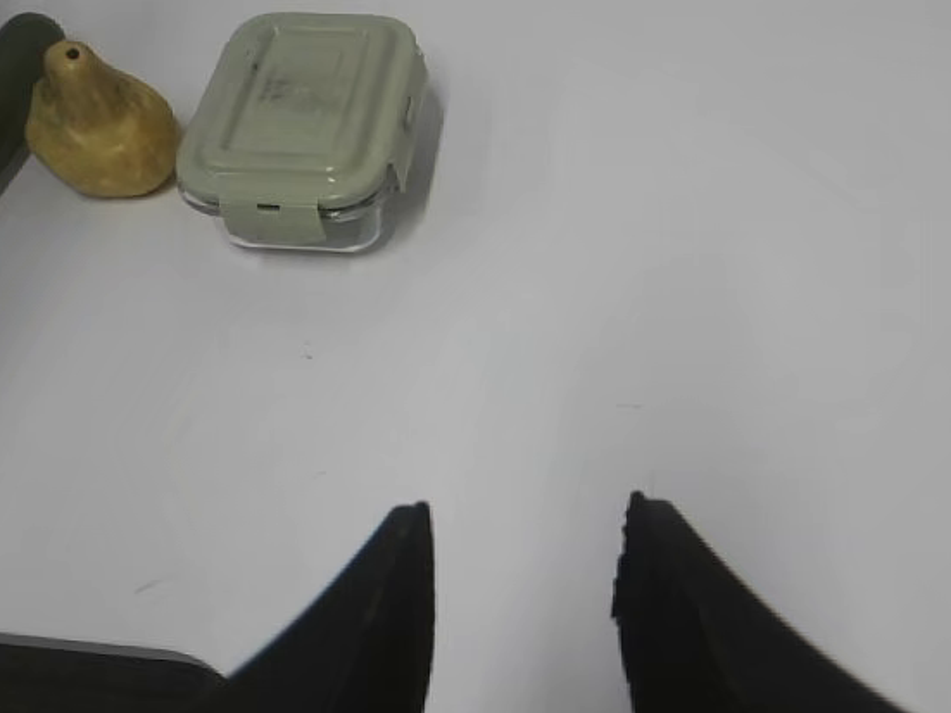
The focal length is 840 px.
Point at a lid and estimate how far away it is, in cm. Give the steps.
Pixel: (301, 128)
Edges: (200, 106), (412, 146)
Apparent size = sqrt((412 - 200)^2 + (146 - 106)^2) = 216 px
True size ≈ 10.3 cm
Distance = focal length * true size / apparent size = 840 * 10.3 / 216 = 40.1 cm
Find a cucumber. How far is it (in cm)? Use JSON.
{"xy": [12, 52], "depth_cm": 46.7}
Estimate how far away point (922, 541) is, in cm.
34.7
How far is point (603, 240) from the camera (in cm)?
44.0
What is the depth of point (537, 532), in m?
0.351
